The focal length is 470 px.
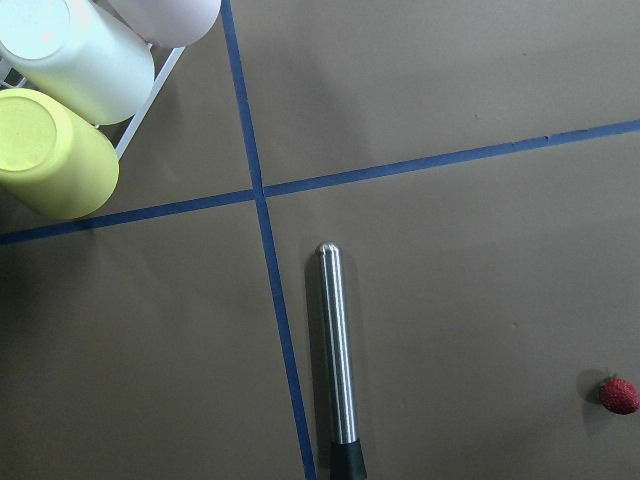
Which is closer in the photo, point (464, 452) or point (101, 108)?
point (101, 108)

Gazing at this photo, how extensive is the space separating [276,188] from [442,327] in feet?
0.640

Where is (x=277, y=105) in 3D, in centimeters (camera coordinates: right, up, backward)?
(-3.9, 12.3, -41.8)

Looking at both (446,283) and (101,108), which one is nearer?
(101,108)

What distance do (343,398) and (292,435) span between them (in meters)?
0.062

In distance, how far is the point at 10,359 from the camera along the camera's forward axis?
0.418 metres

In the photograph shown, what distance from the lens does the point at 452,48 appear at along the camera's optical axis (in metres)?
0.418

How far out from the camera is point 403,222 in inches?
16.50

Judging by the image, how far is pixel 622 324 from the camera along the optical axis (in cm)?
42.0

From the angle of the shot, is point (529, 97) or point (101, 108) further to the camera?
point (529, 97)

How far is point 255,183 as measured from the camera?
418mm

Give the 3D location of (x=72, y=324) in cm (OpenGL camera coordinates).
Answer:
(-22.3, -7.4, -41.8)

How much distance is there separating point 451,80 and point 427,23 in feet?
0.183

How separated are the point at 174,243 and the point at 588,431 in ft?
1.350

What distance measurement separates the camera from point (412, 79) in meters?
0.418

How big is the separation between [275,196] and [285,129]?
6.1 cm

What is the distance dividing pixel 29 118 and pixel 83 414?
27.8 cm

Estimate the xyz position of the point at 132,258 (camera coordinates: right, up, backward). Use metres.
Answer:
(-0.169, -0.014, -0.418)

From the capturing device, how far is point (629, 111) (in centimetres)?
41.9

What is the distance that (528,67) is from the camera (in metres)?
0.419

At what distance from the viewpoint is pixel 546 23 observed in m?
0.419
